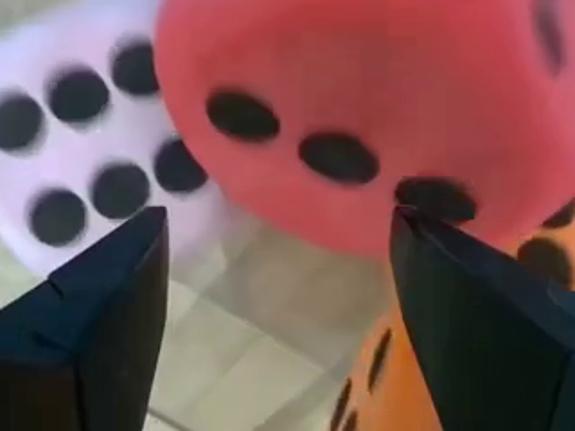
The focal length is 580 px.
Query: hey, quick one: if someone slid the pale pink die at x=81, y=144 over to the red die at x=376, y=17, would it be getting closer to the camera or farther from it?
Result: Closer
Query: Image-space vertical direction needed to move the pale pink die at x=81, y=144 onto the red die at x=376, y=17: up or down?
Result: Up
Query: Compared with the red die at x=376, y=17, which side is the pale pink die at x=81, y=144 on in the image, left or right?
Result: Left
